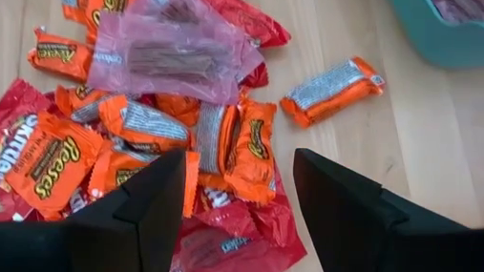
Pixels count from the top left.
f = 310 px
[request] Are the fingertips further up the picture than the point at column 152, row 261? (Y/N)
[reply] Y.
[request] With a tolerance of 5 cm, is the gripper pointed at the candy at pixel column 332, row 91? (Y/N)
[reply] N.
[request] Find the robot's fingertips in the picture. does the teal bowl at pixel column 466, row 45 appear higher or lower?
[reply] Higher.
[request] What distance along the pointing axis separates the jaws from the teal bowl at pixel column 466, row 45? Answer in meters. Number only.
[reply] 0.101
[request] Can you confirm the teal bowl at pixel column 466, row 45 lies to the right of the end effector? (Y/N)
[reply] Y.
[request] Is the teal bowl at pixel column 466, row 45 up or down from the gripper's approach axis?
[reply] up
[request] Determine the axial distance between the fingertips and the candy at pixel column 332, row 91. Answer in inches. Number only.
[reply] 4.8
